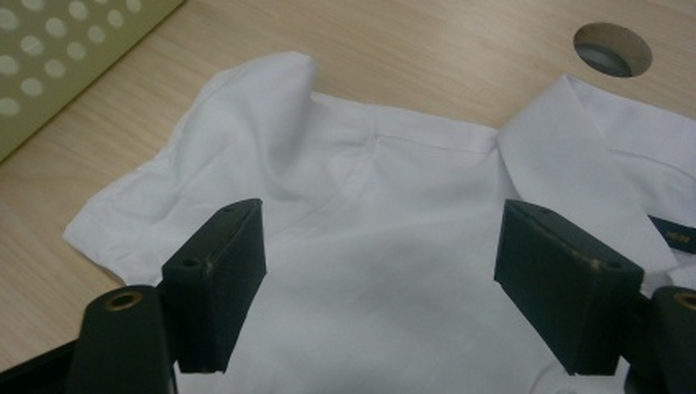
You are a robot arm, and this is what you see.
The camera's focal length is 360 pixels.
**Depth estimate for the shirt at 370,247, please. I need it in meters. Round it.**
0.17 m.

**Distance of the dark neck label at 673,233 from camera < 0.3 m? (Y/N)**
Y.

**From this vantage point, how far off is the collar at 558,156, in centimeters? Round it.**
16 cm.

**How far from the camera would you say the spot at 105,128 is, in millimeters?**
204 mm.

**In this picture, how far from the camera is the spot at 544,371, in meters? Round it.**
0.15 m.

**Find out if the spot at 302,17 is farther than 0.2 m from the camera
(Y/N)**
Y.

